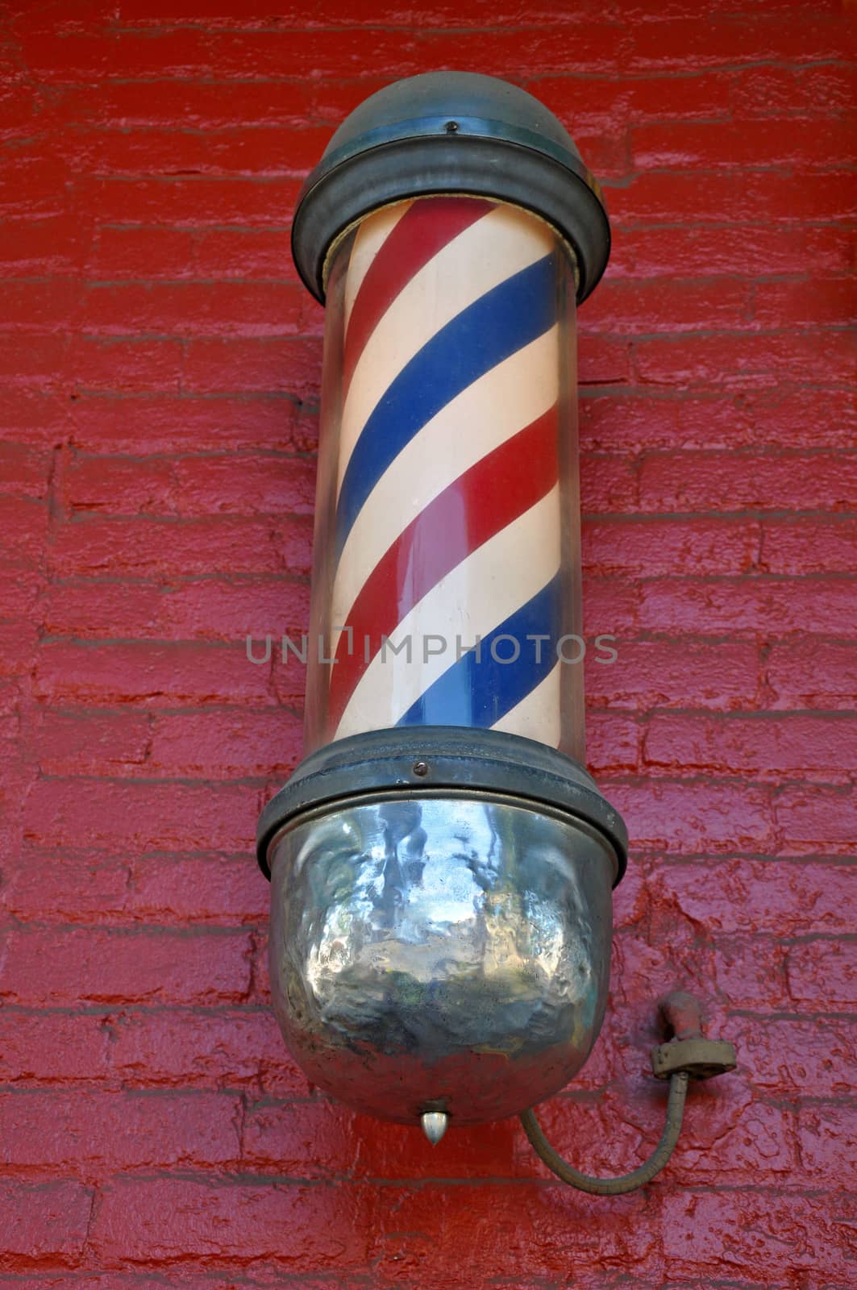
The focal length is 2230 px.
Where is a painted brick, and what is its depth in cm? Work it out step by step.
Location: (232, 1222)
Opposite edges: (96, 1219), (369, 1227)
Span in the image = √((369 - 96)² + (1227 - 1219)²) = 273 px
Physical span ≈ 19.7 cm
Depth = focal length × physical span / span in the image = 2230 × 19.7 / 273 = 160.9 cm
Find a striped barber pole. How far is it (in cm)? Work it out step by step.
Location: (448, 472)
Opposite edges: (444, 724), (455, 197)
Span in the image = √((455 - 444)² + (724 - 197)²) = 527 px
Physical span ≈ 36.2 cm
Depth = focal length × physical span / span in the image = 2230 × 36.2 / 527 = 153.2 cm
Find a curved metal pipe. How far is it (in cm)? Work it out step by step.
Location: (625, 1178)
Opposite edges: (549, 1167), (680, 1129)
Span in the image = √((680 - 549)² + (1167 - 1129)²) = 136 px
Physical span ≈ 9.7 cm
Depth = focal length × physical span / span in the image = 2230 × 9.7 / 136 = 159.1 cm
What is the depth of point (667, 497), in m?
1.881
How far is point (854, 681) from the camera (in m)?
1.799
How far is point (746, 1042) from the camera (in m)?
1.659
